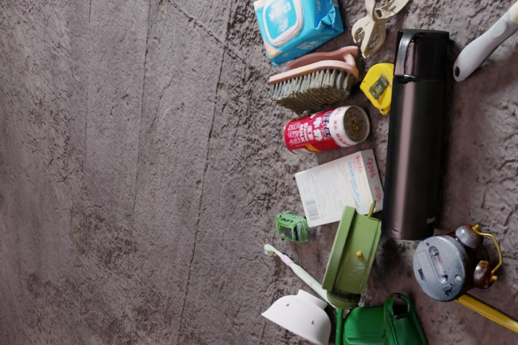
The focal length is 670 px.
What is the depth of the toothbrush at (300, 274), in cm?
107.7
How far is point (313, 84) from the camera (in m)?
0.878
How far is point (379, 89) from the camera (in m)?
0.828
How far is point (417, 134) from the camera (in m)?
0.755
